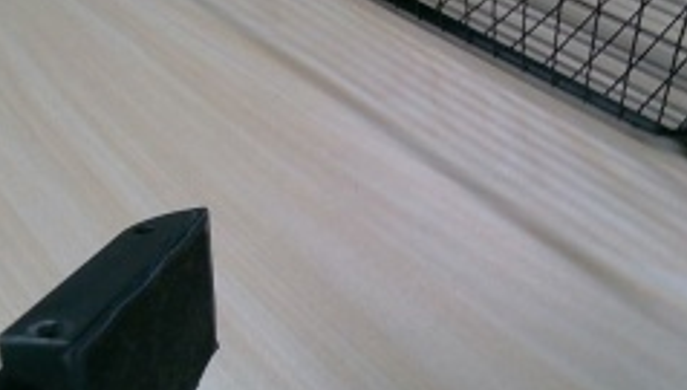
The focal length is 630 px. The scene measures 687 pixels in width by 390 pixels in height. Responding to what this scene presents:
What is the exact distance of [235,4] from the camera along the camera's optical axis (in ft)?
0.967

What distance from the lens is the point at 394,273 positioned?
0.645 ft

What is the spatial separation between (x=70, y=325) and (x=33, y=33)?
11.58 inches

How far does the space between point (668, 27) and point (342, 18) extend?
0.429 ft

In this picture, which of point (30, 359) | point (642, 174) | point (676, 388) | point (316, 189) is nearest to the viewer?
point (30, 359)

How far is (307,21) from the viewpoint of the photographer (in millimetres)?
276

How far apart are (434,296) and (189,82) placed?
0.145 m

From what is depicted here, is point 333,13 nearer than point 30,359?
No

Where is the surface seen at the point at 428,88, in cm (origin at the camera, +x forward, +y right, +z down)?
(23.6, 3.3, -4.1)

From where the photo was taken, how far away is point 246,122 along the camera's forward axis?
248mm

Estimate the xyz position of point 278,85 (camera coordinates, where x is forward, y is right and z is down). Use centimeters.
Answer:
(25.7, -2.5, -4.4)

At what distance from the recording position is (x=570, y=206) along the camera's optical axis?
0.195 m

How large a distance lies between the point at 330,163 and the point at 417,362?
0.081 m

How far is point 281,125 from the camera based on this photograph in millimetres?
243

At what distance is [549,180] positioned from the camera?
20.2 centimetres

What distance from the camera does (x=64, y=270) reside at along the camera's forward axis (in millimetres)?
228

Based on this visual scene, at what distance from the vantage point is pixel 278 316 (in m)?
0.198

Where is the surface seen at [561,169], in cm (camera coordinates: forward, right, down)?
(20.3, 7.3, -0.9)

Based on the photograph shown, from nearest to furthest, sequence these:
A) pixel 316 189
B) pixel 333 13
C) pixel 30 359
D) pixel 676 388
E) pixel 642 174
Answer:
pixel 30 359, pixel 676 388, pixel 642 174, pixel 316 189, pixel 333 13

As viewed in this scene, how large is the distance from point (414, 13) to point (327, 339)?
142 millimetres

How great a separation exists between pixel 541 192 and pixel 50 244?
0.572ft

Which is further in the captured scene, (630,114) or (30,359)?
(630,114)

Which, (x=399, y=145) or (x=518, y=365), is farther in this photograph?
(x=399, y=145)
